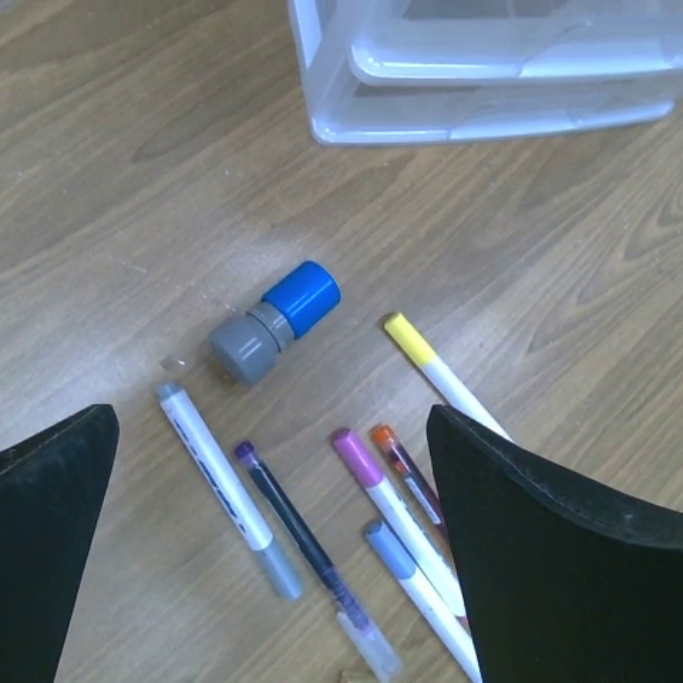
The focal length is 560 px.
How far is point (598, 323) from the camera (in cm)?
33.2
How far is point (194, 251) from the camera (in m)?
0.281
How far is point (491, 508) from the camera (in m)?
0.104
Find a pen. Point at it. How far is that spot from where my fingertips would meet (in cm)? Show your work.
Where the fingertips would meet: pixel (270, 418), depth ≈ 14.9 cm
Pen: pixel (178, 406), depth ≈ 26.4 cm
Forward = object depth - fingertip depth = 26.4 - 14.9 = 11.5 cm
Right of the fingertips ≈ -4.8 cm
Down from the fingertips ≈ 0.9 cm
Total distance = sqrt(forward^2 + right^2 + down^2) = sqrt(11.5^2 + (-4.8)^2 + 0.9^2) = 12.5 cm
